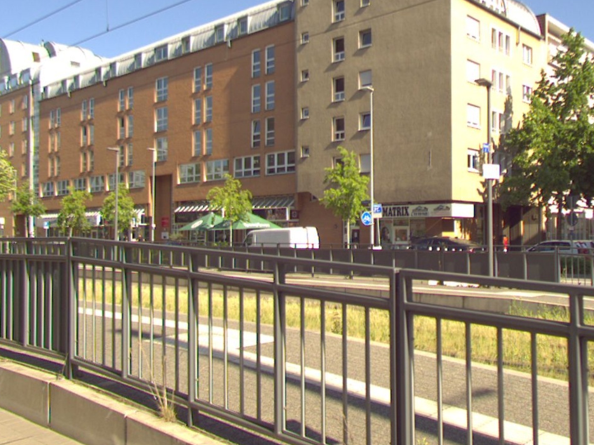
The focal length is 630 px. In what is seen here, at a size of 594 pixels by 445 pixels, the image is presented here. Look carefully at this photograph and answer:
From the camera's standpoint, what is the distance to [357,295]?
45.7ft

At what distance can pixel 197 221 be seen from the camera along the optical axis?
2148 inches

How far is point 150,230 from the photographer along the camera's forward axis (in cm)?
6209

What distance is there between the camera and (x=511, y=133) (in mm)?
40279

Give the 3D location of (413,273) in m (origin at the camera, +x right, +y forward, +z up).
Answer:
(2.91, 15.61, -1.22)

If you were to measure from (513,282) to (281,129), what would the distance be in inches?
1418

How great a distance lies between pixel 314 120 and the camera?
45.0 meters

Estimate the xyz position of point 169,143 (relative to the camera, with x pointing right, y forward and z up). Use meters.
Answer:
(-11.59, 58.69, 7.03)

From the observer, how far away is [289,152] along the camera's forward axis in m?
47.9

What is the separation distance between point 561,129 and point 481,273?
25893 mm

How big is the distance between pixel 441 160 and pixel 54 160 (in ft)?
172

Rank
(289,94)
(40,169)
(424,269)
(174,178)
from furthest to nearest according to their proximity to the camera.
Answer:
(40,169), (174,178), (289,94), (424,269)

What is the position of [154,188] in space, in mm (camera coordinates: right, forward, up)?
(-13591, 61618, 3226)

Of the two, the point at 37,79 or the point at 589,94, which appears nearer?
the point at 589,94

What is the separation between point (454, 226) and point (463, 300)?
28.9 m

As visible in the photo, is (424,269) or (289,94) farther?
(289,94)

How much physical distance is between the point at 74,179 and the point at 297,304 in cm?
6308

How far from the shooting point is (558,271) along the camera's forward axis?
1315 centimetres

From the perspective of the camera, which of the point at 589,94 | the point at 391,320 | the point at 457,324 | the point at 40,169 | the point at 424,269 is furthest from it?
the point at 40,169

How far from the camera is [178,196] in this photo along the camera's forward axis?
57701 millimetres

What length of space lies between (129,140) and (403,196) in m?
34.1

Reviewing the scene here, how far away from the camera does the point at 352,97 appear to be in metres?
42.5

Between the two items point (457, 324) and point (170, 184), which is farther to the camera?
point (170, 184)
